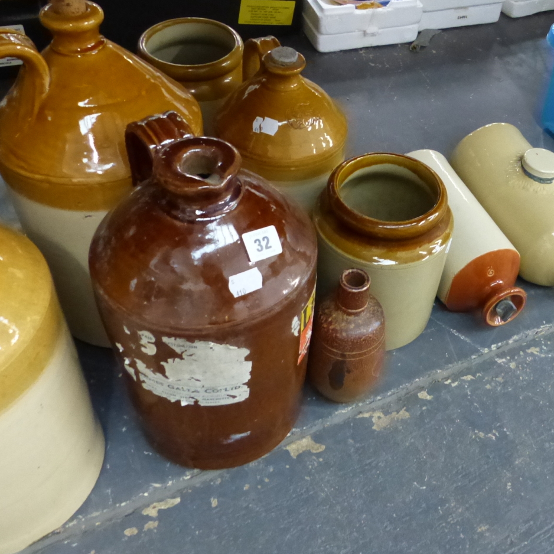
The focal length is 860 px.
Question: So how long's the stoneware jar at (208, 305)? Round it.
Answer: About 12 inches.

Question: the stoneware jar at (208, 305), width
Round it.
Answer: About 8 inches.

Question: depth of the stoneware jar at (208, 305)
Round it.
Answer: About 30 inches.

